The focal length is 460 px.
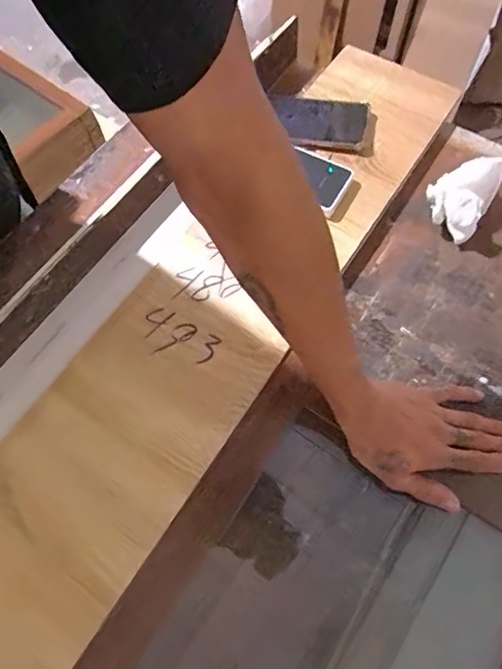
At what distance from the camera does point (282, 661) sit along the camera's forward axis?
1.389 feet

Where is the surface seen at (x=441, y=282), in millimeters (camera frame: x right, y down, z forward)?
(214, -58, 508)

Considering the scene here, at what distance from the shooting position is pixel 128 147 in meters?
0.620

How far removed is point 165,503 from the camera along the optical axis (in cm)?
42.9

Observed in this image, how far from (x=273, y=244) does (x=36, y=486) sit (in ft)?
1.069

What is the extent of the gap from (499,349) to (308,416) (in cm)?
21.8

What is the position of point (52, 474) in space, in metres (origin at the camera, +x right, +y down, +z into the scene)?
(-0.186, 0.131, 0.444)

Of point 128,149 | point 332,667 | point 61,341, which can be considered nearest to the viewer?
point 332,667

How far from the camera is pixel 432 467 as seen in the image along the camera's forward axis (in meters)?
0.403

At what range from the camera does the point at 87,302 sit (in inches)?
20.16

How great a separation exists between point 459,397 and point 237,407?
218mm

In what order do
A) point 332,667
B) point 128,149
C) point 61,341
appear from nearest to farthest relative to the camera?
point 332,667 → point 61,341 → point 128,149

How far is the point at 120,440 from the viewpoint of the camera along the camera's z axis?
1.488 ft

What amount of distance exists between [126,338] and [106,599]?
9.48 inches

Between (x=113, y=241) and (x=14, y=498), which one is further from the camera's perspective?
(x=113, y=241)

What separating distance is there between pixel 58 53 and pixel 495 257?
5.172ft

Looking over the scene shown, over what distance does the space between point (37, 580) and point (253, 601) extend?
0.640 feet

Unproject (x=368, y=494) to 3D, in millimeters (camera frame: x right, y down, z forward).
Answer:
(113, 154, 439)

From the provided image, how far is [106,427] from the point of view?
0.459 metres

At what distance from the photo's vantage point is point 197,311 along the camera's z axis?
498 mm

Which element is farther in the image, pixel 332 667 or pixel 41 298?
pixel 41 298

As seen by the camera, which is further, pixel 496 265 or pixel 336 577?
pixel 496 265

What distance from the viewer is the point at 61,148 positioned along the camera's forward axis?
1.263 meters
